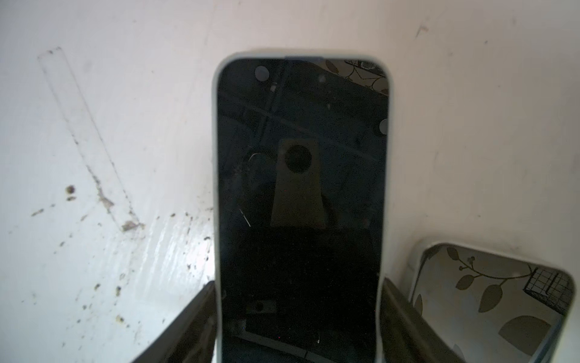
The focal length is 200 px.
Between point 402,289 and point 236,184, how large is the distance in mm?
93

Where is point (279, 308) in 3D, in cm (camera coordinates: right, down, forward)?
(-0.8, 5.3, 8.7)

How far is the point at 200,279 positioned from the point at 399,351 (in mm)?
90

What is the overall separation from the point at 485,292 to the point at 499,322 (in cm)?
1.5

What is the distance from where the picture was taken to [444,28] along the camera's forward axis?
92 mm

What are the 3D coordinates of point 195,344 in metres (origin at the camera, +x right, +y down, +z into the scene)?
(-0.037, 0.057, 0.074)

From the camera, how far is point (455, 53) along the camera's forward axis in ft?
0.306

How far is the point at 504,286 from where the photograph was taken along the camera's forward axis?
91mm

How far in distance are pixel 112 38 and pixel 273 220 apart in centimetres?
10.6

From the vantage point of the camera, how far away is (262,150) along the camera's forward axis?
0.280ft

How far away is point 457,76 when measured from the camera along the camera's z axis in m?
0.094

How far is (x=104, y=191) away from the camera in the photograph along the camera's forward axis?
3.82 inches

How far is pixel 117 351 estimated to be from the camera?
103 millimetres

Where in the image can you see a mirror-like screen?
[489,298]

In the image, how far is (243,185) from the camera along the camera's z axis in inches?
3.37
